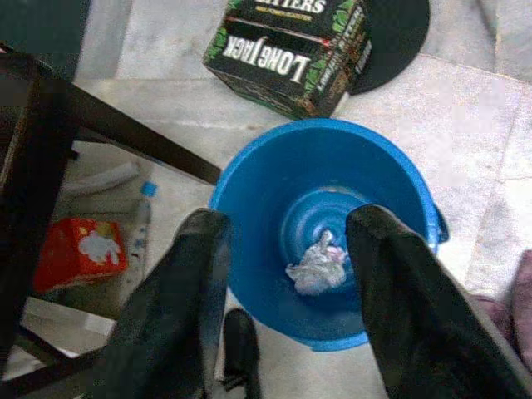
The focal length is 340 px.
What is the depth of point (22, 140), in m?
0.305
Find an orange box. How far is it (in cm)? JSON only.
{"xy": [81, 253], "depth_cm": 61.8}
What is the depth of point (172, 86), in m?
0.755
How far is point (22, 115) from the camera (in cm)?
30.1
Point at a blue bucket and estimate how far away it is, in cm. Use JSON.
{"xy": [293, 186], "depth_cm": 57.2}
